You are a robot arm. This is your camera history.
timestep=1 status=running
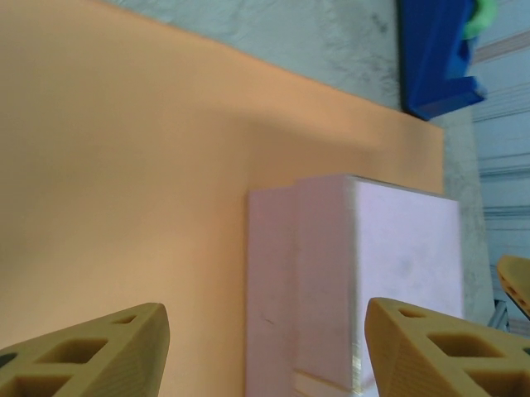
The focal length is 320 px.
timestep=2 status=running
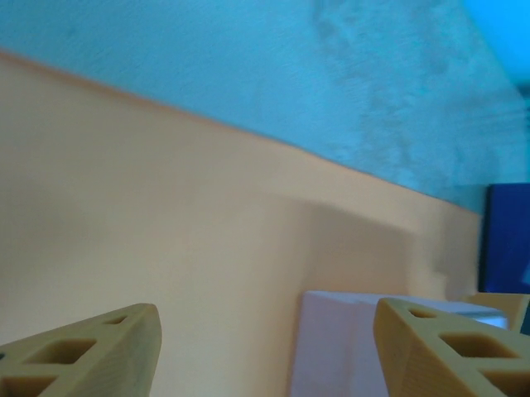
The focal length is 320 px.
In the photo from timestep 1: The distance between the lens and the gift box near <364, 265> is 5 inches.
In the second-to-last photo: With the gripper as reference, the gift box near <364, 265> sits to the right.
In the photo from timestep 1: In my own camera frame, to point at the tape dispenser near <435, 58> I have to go up.
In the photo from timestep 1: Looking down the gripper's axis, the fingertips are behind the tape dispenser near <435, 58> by 11 inches.
